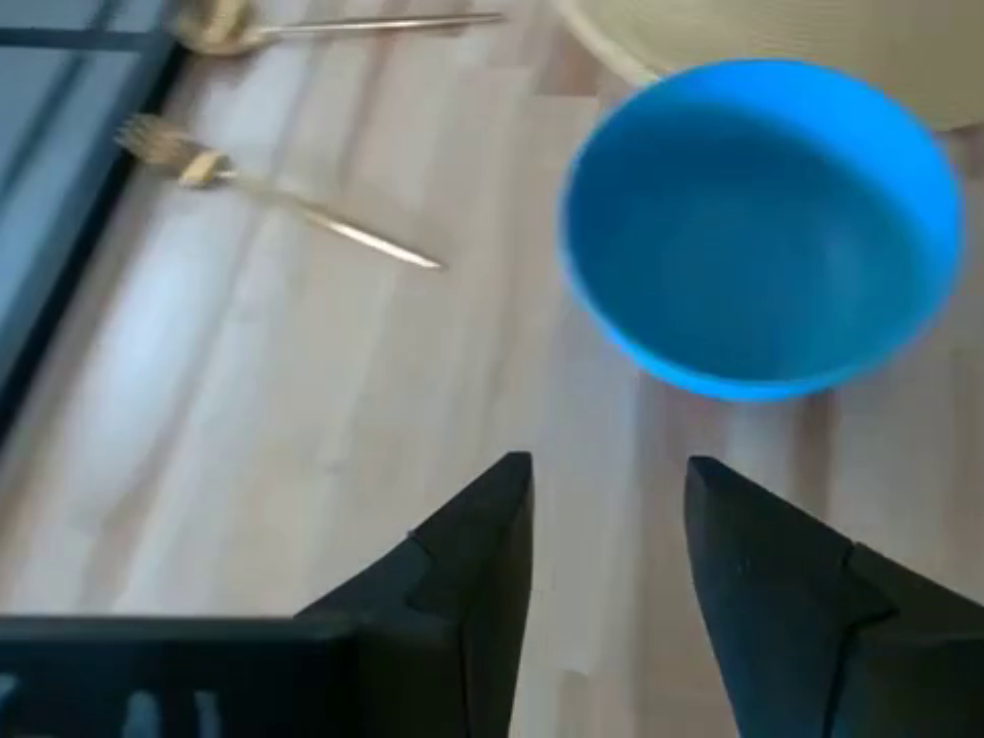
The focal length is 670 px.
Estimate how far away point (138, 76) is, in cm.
41.4
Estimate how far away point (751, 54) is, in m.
0.375
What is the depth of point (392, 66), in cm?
41.1
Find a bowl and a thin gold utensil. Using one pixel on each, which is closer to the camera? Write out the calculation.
Bowl: pixel (763, 214), depth ≈ 30.1 cm
Thin gold utensil: pixel (156, 142), depth ≈ 40.0 cm
Depths: 30.1 < 40.0
Closer: bowl
